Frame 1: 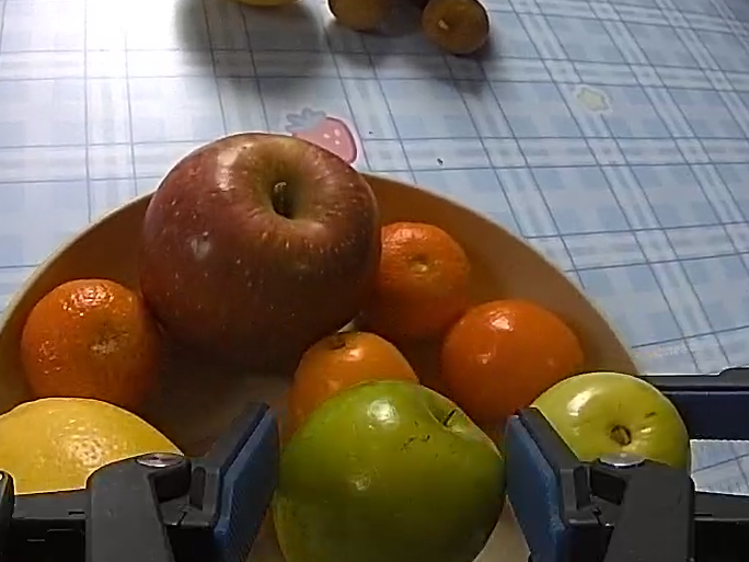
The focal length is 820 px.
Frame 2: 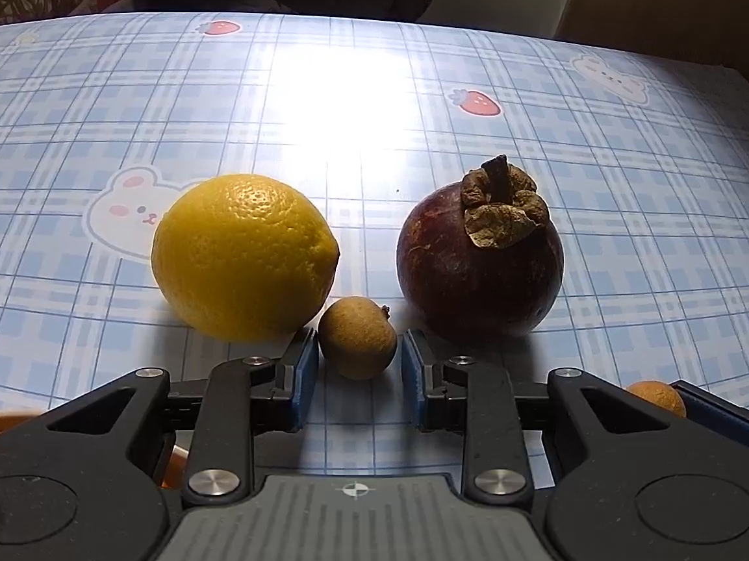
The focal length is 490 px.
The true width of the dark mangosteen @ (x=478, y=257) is 53mm.
